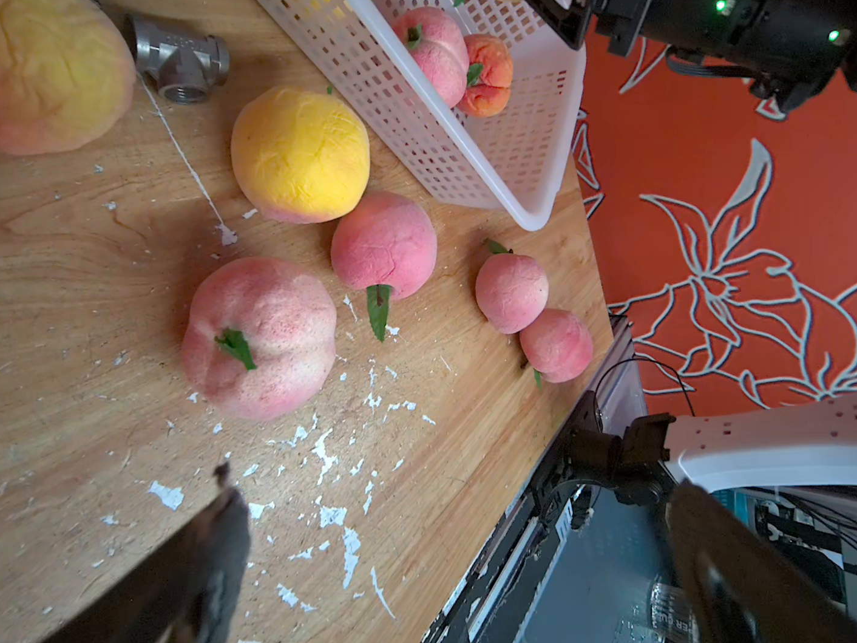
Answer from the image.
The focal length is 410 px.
[request] Are both of these false from the camera's view: 'the metal pipe fitting at (179, 61) is right of the gripper' and 'the gripper is left of the metal pipe fitting at (179, 61)'?
[reply] yes
[request] A crop window starts centred on the image; to bring it closer to the yellow table peach at (298, 155), should it slide right or left?
[reply] left
